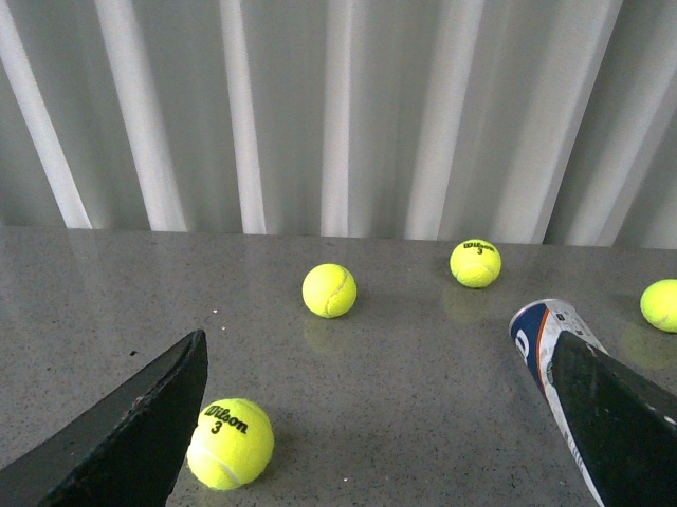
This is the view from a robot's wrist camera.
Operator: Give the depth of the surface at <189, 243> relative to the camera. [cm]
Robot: roughly 67.5 centimetres
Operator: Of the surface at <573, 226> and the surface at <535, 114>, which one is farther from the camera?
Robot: the surface at <573, 226>
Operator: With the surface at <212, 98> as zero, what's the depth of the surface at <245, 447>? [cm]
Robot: roughly -29.5 centimetres
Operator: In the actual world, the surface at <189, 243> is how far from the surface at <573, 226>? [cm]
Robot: roughly 64.8 centimetres
